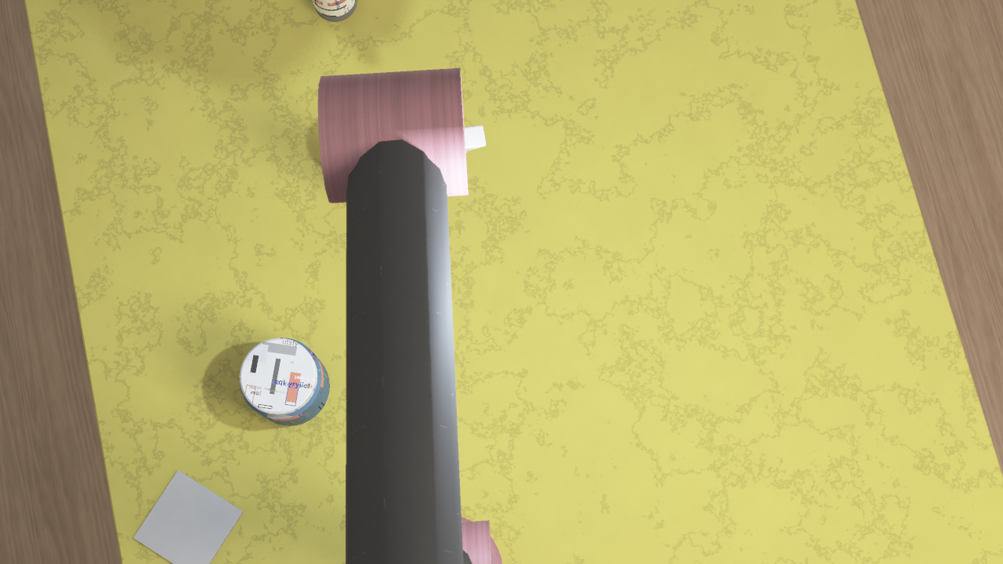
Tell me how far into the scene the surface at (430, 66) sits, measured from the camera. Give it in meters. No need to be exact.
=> 1.6 metres.
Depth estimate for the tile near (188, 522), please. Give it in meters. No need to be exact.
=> 1.4 metres.
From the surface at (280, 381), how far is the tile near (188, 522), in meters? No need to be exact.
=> 0.2 metres.
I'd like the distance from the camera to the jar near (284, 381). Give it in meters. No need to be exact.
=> 1.4 metres.
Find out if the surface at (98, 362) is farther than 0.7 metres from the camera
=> Yes.
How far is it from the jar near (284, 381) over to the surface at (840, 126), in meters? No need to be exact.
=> 0.7 metres.
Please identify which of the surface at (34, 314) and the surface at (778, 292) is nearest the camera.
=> The surface at (778, 292).
